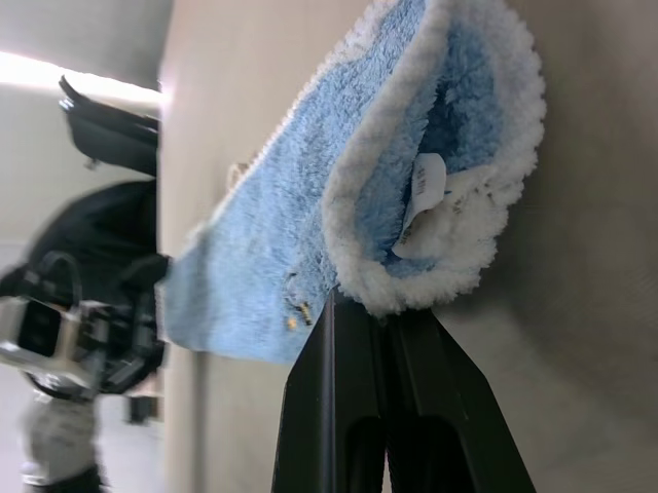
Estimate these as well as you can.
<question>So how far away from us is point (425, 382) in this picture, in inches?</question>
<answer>2.5 in.</answer>
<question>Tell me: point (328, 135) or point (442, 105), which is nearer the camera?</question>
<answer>Point (442, 105).</answer>
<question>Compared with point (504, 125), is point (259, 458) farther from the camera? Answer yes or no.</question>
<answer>Yes.</answer>
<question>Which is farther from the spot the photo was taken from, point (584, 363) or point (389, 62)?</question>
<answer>Point (389, 62).</answer>
